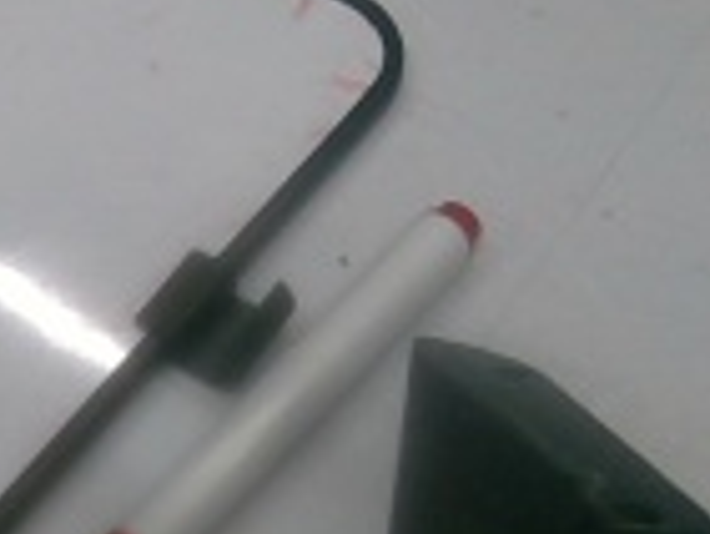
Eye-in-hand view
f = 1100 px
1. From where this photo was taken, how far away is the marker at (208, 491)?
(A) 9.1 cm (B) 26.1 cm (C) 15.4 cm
(C)
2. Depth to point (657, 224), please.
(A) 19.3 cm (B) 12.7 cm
(A)
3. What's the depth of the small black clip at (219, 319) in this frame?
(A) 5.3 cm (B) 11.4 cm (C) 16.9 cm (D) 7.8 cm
(C)
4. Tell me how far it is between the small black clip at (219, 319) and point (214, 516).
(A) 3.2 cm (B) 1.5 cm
(A)
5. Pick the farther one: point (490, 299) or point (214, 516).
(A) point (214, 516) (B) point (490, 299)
(B)
